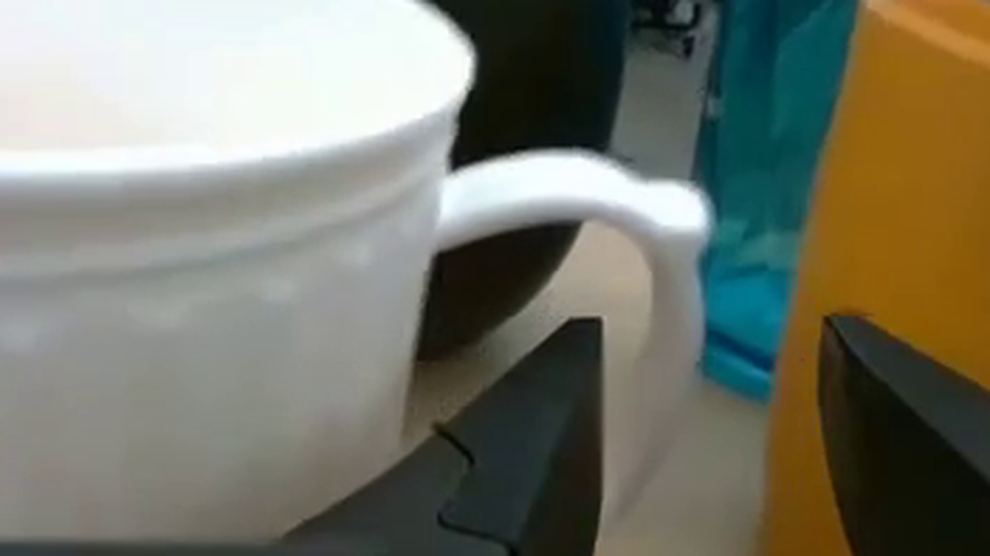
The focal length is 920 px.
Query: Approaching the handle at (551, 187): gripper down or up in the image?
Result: Up
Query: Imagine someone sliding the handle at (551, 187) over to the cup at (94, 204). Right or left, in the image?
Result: Left
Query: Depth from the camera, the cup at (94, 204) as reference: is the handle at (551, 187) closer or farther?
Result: Farther
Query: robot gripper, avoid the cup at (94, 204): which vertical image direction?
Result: Down
